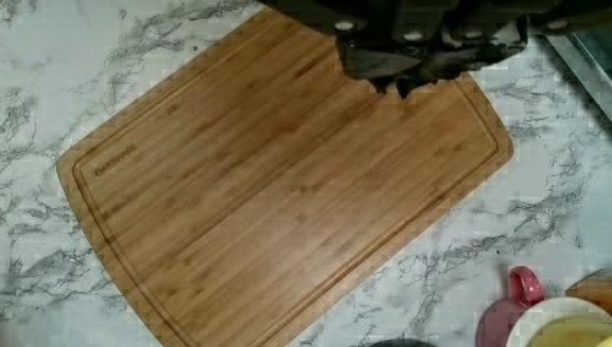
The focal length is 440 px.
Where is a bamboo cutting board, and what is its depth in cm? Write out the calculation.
Pixel: (274, 188)
Edges: (120, 288), (384, 95)
Size in pixels = sqrt((384 - 120)**2 + (288 - 95)**2) = 327 px
True size ~ 33.4 cm
Distance from the camera = focal length * true size / size in pixels = 440 * 33.4 / 327 = 44.9 cm
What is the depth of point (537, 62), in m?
0.50
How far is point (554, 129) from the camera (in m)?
0.49
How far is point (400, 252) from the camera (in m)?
0.47
